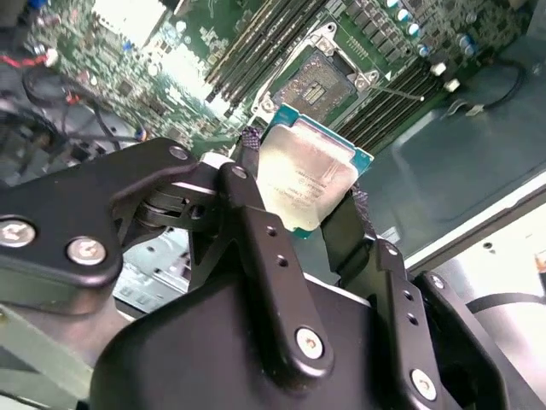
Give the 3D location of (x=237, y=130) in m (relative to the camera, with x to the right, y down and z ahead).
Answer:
(-0.033, -0.071, 0.331)

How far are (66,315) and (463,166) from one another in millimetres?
259

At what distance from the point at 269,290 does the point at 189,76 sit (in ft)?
0.91

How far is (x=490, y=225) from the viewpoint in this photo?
0.20m

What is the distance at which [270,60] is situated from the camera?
29.0 centimetres

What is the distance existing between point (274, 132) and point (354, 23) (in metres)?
0.20

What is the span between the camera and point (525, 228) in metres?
0.41

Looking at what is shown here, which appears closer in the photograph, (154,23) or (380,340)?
(380,340)

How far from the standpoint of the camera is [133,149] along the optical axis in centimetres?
9.5

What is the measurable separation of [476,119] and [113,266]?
11.43 inches

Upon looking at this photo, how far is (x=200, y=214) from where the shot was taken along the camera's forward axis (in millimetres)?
107

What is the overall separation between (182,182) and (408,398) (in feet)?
0.25

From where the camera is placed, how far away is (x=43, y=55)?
293 millimetres

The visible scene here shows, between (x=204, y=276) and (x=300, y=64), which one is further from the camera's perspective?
(x=300, y=64)

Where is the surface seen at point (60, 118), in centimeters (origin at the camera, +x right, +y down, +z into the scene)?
(-20.0, -8.0, 31.7)

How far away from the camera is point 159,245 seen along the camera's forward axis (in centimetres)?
30.9

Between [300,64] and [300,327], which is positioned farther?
[300,64]

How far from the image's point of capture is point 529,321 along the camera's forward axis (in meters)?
0.32

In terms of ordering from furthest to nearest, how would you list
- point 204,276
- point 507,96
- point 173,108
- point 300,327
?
point 173,108, point 507,96, point 204,276, point 300,327

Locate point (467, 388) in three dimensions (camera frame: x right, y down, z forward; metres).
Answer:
(0.050, 0.048, 0.086)

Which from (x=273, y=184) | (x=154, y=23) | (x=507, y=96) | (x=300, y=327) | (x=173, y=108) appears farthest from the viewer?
(x=173, y=108)

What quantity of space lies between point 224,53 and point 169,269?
208 millimetres

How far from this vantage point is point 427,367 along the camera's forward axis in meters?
0.07
